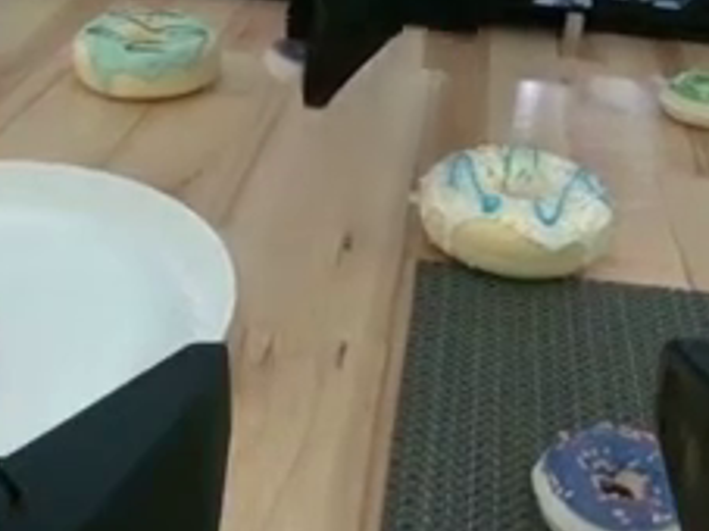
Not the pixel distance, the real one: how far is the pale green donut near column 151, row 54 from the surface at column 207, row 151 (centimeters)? 8.2
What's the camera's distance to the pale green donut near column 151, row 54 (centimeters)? 54.9
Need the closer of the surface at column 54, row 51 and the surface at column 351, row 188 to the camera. surface at column 351, row 188
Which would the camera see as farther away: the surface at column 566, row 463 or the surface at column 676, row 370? surface at column 566, row 463
